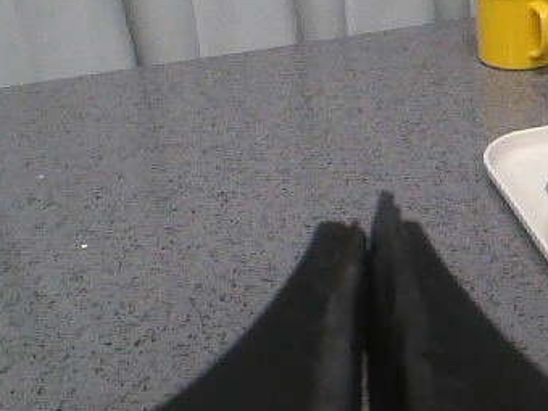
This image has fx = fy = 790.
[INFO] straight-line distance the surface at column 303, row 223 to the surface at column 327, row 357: 38 cm.
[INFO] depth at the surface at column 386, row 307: 10 cm.
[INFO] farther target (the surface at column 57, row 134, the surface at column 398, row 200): The surface at column 57, row 134.
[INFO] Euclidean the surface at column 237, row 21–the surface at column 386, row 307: 63 cm.
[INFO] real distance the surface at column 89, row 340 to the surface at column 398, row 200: 18 cm.
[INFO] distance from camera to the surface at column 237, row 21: 71 cm.
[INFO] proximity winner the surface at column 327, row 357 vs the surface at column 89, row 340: The surface at column 327, row 357.
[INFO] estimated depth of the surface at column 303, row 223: 46 cm.
